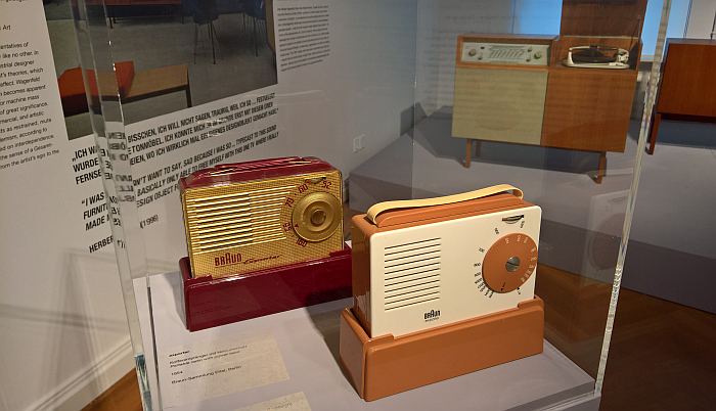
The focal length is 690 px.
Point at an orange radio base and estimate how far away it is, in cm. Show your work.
Pixel: (437, 349)
Edge pixels: (343, 367), (543, 330)
Size in pixels = √((543 − 343)² + (367 − 330)²) = 203 px
Real size ≈ 19.9 cm
Depth = focal length × real size ÷ size in pixels = 690 × 19.9 ÷ 203 = 67.6 cm
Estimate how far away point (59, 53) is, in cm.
100.1
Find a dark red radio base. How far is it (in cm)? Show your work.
Pixel: (263, 290)
Edge pixels: (185, 305), (349, 274)
Size in pixels = √((349 − 185)² + (305 − 274)²) = 167 px
Real size ≈ 18.8 cm
Depth = focal length × real size ÷ size in pixels = 690 × 18.8 ÷ 167 = 77.7 cm
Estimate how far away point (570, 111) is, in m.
0.690
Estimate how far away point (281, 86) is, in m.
0.797
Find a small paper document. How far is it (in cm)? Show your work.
Pixel: (219, 367)
Edge pixels: (160, 380), (280, 354)
Size in pixels = √((280 − 160)² + (380 − 354)²) = 123 px
Real size ≈ 12.5 cm
Depth = focal length × real size ÷ size in pixels = 690 × 12.5 ÷ 123 = 70.1 cm
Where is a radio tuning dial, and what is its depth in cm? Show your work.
Pixel: (509, 262)
Edge pixels: (490, 288), (529, 236)
Size in pixels = √((529 − 490)² + (288 − 236)²) = 65 px
Real size ≈ 6.4 cm
Depth = focal length × real size ÷ size in pixels = 690 × 6.4 ÷ 65 = 67.9 cm
